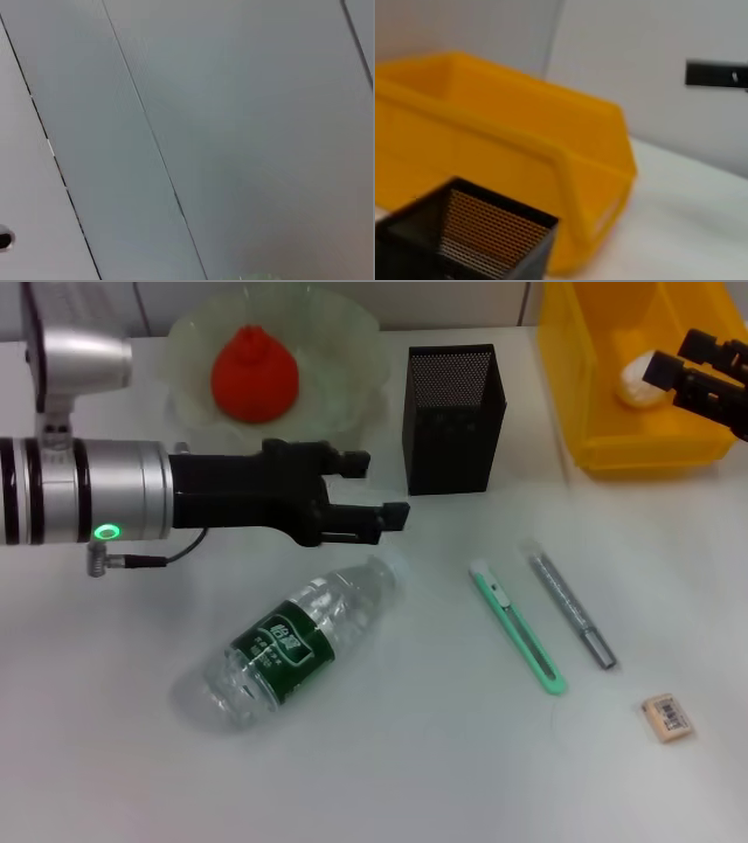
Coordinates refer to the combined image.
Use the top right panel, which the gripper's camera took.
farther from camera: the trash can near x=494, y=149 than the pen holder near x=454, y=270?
Yes.

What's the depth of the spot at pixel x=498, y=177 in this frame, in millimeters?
The camera is 415 mm from the spot at pixel x=498, y=177.

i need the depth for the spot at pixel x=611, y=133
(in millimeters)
511 mm from the camera.

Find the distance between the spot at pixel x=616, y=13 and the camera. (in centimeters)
Estimated at 75 cm.

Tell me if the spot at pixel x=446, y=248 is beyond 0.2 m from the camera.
Yes.

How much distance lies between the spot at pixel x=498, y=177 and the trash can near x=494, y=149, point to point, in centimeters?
Approximately 2 cm.

